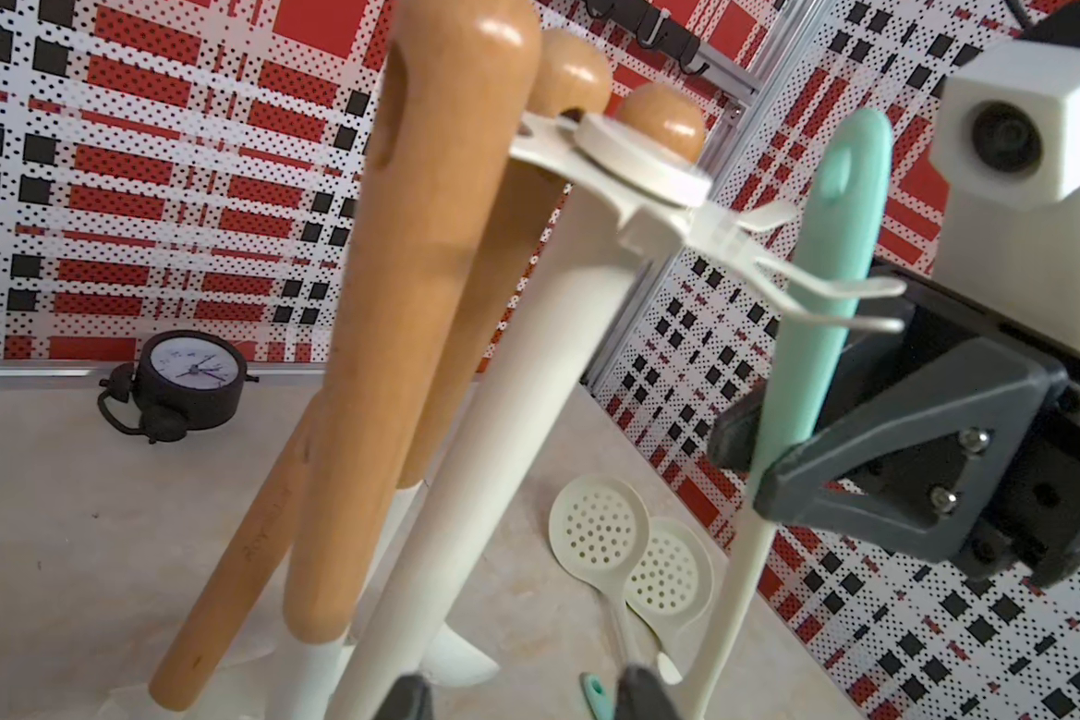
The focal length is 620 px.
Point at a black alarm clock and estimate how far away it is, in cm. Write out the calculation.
Location: (187, 376)
Edge pixels: (141, 349), (208, 428)
Size in the image = √((208 - 141)² + (428 - 349)²) = 104 px
True size ≈ 8.4 cm
Depth = focal length × true size / size in the image = 620 × 8.4 / 104 = 50.1 cm
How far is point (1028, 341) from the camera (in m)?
0.195
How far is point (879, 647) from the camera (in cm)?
72.7
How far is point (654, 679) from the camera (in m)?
0.090
